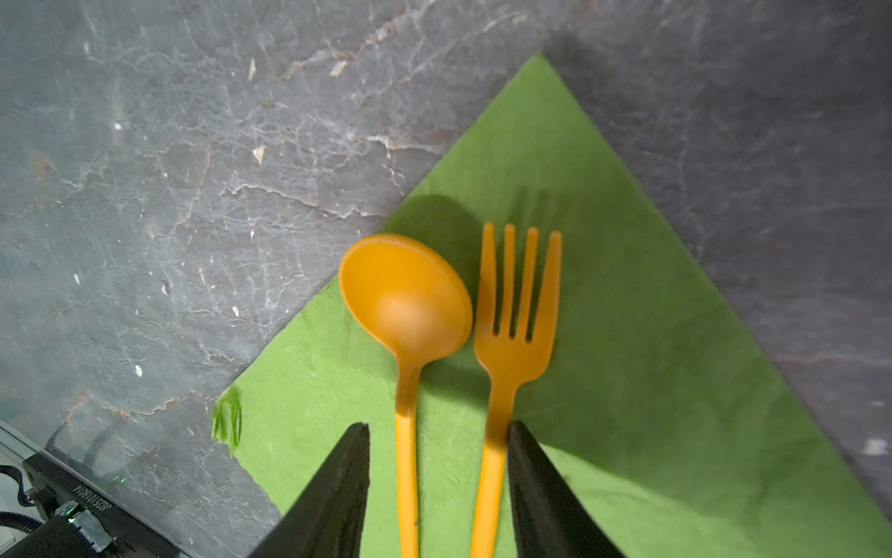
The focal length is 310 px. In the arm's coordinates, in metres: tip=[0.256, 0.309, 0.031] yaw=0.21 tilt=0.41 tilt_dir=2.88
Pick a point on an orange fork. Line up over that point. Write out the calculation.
Orange fork: at (513, 357)
Going straight down, the gripper lands at: (450, 410)
Offset right in the picture ≈ 0.020 m
Offset up in the picture ≈ 0.027 m
Picture right, in the arm's axes = (cos(yaw), sin(yaw)) = (cos(0.21), sin(0.21)) = (0.978, 0.208)
Picture up, in the arm's axes = (-sin(yaw), cos(yaw)) = (-0.208, 0.978)
Move = offset right · picture right + offset up · picture up = 0.020 · (0.978, 0.208) + 0.027 · (-0.208, 0.978) = (0.014, 0.031) m
Goal = tip + move = (0.256, 0.309) + (0.014, 0.031) = (0.270, 0.340) m
Length of the move = √(0.014² + 0.031²) = 0.034 m
Lined up to begin with (within 0.02 m)? 0.034 ≥ 0.02, so no
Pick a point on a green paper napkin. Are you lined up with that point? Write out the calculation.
Green paper napkin: at (627, 386)
Going straight down, the gripper lands at: (450, 410)
Offset right in the picture ≈ 0.051 m
Offset up in the picture ≈ 0.022 m
Picture right, in the arm's axes = (cos(yaw), sin(yaw)) = (cos(0.21), sin(0.21)) = (0.978, 0.208)
Picture up, in the arm's axes = (-sin(yaw), cos(yaw)) = (-0.208, 0.978)
Move = offset right · picture right + offset up · picture up = 0.051 · (0.978, 0.208) + 0.022 · (-0.208, 0.978) = (0.045, 0.032) m
Goal = tip + move = (0.256, 0.309) + (0.045, 0.032) = (0.301, 0.341) m
Length of the move = √(0.045² + 0.032²) = 0.055 m
Lined up (within 0.02 m)? 0.055 ≥ 0.02, so no
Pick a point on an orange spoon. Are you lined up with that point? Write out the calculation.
Orange spoon: at (405, 299)
Going straight down, the gripper lands at: (450, 410)
Offset right in the picture ≈ -0.010 m
Offset up in the picture ≈ 0.042 m
Picture right, in the arm's axes = (cos(yaw), sin(yaw)) = (cos(0.21), sin(0.21)) = (0.978, 0.208)
Picture up, in the arm's axes = (-sin(yaw), cos(yaw)) = (-0.208, 0.978)
Move = offset right · picture right + offset up · picture up = -0.010 · (0.978, 0.208) + 0.042 · (-0.208, 0.978) = (-0.019, 0.039) m
Goal = tip + move = (0.256, 0.309) + (-0.019, 0.039) = (0.237, 0.348) m
Length of the move = √((-0.019)² + 0.039²) = 0.043 m
Lined up (within 0.02 m)? 0.043 ≥ 0.02, so no
